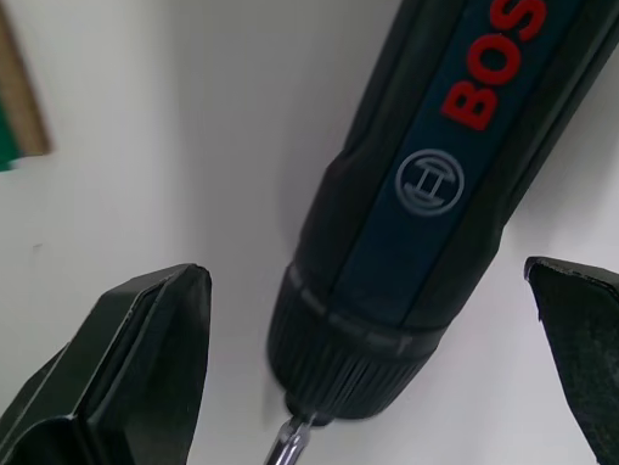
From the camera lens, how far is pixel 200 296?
96 mm

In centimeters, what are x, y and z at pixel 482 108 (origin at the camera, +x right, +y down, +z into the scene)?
(2.9, -2.1, 8.0)

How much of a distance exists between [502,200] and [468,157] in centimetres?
1.1

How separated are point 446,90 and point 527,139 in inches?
0.64

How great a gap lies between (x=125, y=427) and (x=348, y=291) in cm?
5.1

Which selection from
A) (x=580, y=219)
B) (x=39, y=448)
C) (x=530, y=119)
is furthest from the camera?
(x=580, y=219)

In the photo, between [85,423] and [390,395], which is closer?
[85,423]

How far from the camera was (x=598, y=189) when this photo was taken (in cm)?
10.7

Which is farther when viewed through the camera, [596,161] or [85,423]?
[596,161]

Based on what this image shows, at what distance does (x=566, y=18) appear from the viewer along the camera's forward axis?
0.072 metres

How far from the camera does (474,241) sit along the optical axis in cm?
8.9

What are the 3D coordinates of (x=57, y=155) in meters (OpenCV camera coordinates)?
(-0.082, -0.025, 0.159)

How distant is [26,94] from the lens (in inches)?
5.91

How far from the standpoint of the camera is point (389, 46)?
87 mm

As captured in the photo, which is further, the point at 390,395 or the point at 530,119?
the point at 390,395

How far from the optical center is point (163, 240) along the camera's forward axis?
0.505 ft

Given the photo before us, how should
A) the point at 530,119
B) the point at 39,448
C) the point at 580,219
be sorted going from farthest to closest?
1. the point at 580,219
2. the point at 530,119
3. the point at 39,448

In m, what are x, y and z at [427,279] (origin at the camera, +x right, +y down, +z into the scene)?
(0.023, 0.009, 0.093)

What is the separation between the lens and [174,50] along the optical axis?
0.424ft

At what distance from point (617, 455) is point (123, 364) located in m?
0.075

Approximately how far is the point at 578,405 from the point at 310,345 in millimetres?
54

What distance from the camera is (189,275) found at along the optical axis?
3.54 inches
